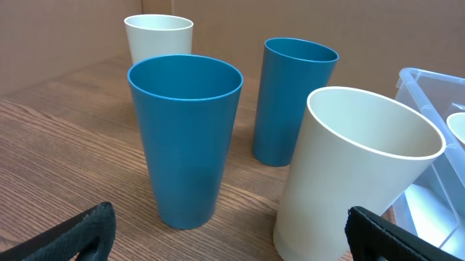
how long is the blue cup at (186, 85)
0.166 m.
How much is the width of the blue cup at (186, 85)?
Just about 0.073 m.
